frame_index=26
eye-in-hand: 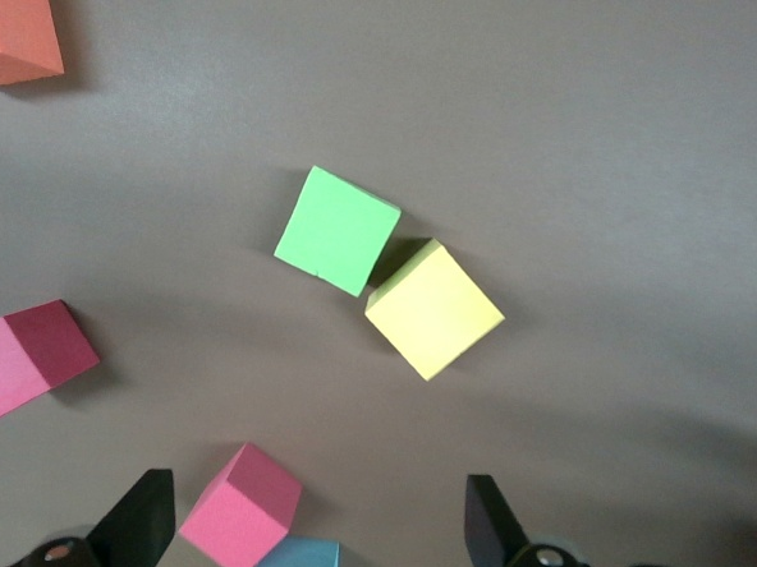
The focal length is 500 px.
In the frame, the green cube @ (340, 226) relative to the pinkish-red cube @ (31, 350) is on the right.
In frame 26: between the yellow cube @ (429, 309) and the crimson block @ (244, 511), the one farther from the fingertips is the crimson block.
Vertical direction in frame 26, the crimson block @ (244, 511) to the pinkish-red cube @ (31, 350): up.
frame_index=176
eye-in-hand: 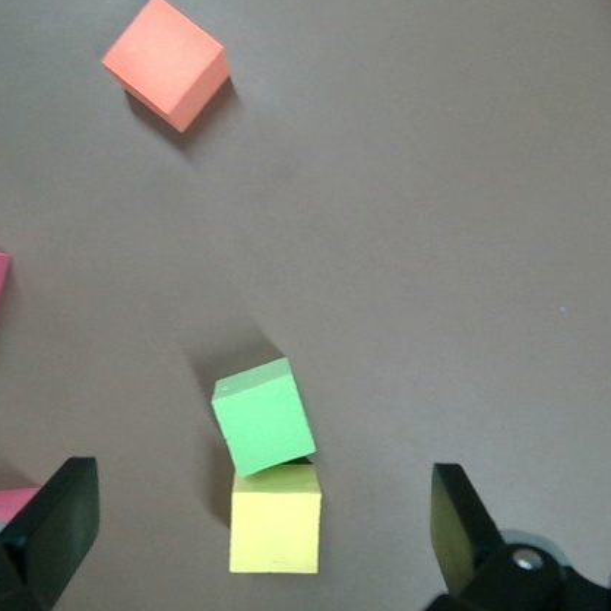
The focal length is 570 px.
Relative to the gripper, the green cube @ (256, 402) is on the left.
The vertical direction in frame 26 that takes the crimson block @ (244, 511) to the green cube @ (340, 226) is up.
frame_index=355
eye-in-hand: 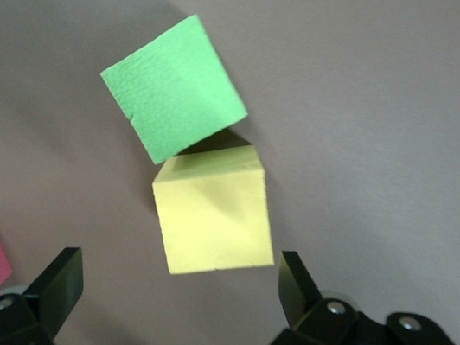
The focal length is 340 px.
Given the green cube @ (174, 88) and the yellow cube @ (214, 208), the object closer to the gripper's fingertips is the yellow cube.
